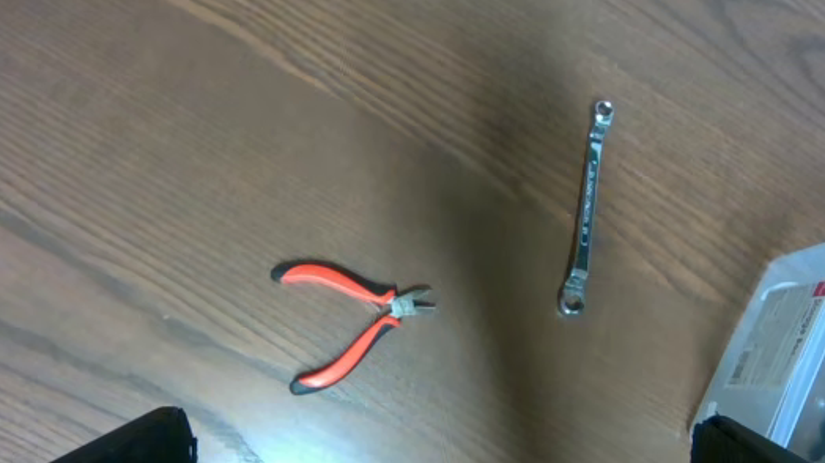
(1) What's the fingertip-to-target distance if the target is the container at (806,369)?
Solution: 277 millimeters
(2) Tell me whether the jaws would still fall short of the silver wrench at (572,292) once pushed 500 millimeters along their axis. (yes/no)
Solution: No
(3) I need to center on the silver wrench at (572,292). Shift left or right?
Solution: Right
